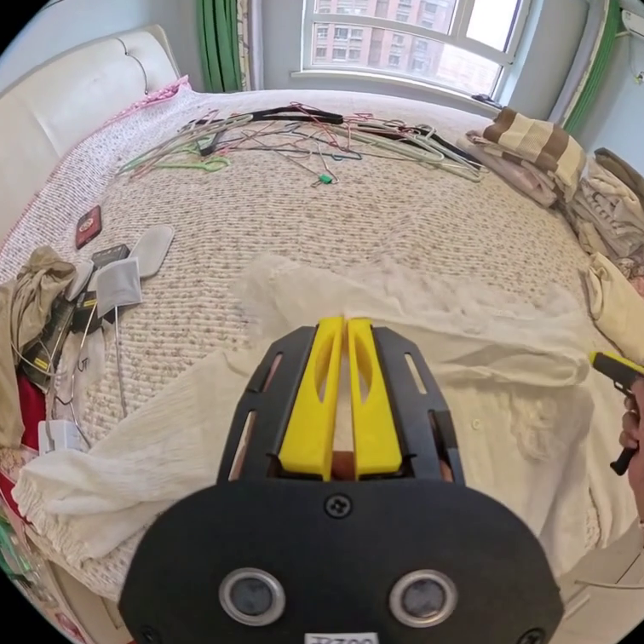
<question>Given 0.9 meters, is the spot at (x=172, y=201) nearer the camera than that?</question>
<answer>yep</answer>
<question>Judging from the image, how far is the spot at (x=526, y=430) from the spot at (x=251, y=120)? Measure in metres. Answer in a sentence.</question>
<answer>The distance separating the spot at (x=526, y=430) and the spot at (x=251, y=120) is roughly 1.012 meters.</answer>
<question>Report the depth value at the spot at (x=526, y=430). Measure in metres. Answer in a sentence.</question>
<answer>From where the picture was taken, the spot at (x=526, y=430) is about 0.210 meters away.</answer>
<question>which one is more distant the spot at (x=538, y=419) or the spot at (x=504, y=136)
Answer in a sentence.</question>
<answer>Between the spot at (x=538, y=419) and the spot at (x=504, y=136), the greater distance from the camera belongs to the spot at (x=504, y=136).</answer>
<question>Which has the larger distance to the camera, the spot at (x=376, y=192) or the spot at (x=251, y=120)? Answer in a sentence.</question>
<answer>Between the spot at (x=376, y=192) and the spot at (x=251, y=120), the object deeper in the scene is the spot at (x=251, y=120).</answer>
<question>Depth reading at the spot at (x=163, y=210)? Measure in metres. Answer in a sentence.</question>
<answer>The camera's distance to the spot at (x=163, y=210) comes out to 0.408 meters.</answer>
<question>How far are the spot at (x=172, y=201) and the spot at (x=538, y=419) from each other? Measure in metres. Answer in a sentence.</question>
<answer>The actual distance between the spot at (x=172, y=201) and the spot at (x=538, y=419) is close to 0.736 meters.</answer>
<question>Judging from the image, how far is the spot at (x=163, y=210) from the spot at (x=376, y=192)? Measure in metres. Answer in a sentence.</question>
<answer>The distance separating the spot at (x=163, y=210) and the spot at (x=376, y=192) is roughly 0.438 meters.</answer>
